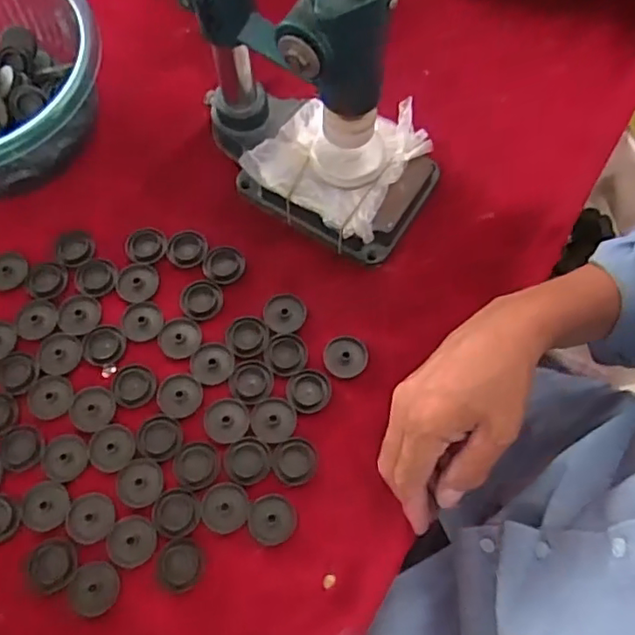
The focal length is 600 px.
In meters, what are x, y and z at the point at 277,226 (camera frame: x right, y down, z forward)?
(-0.034, -0.078, 0.513)

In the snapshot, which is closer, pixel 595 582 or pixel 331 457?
pixel 595 582

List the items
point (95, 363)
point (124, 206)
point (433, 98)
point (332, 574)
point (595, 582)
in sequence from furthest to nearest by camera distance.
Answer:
point (433, 98)
point (124, 206)
point (95, 363)
point (332, 574)
point (595, 582)

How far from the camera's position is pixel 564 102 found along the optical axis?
57.7 cm

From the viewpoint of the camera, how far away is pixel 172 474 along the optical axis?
43.0 cm

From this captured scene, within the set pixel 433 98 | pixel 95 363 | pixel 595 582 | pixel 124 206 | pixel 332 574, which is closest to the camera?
pixel 595 582

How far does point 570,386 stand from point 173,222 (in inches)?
16.80

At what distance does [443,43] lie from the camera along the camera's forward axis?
0.579 m

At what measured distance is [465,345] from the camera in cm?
37.7

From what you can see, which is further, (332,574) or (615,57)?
(615,57)

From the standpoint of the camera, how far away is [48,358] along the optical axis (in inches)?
18.24

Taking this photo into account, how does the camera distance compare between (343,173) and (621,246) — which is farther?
(343,173)

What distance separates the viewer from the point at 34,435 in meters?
0.440

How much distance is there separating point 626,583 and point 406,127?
1.153 ft

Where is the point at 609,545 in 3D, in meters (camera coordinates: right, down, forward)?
(0.170, 0.133, 0.351)

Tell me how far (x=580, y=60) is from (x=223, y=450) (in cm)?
50.9

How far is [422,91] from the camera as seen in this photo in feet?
1.863

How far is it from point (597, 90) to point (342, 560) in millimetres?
495

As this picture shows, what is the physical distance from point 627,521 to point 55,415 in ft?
1.270

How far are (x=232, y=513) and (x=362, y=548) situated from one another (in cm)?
9.4

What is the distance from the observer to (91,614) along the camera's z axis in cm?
40.1

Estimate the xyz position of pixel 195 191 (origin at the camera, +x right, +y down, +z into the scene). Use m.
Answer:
(-0.105, -0.109, 0.517)

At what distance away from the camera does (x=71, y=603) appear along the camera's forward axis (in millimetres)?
403
